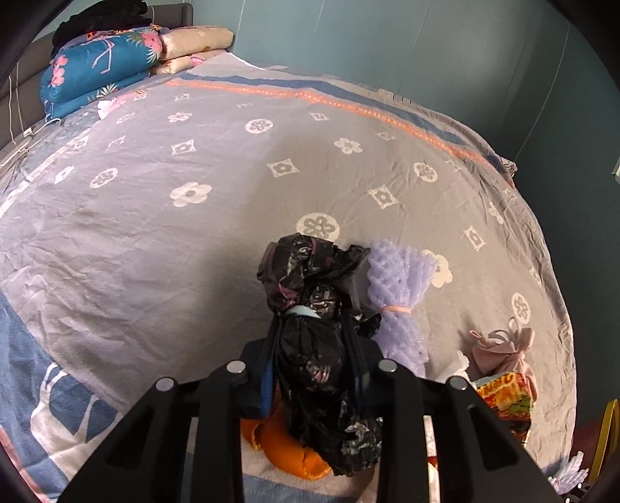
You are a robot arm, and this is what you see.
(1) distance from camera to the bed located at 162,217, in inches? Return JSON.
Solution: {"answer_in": 8.1}
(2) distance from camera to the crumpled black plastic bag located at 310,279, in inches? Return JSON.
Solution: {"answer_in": 4.4}
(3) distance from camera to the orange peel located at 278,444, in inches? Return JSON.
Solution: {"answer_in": 3.6}
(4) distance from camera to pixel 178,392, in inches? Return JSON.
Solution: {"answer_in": 2.4}
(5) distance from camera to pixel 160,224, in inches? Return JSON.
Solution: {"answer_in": 7.9}
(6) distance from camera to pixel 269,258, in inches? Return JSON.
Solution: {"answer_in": 4.4}
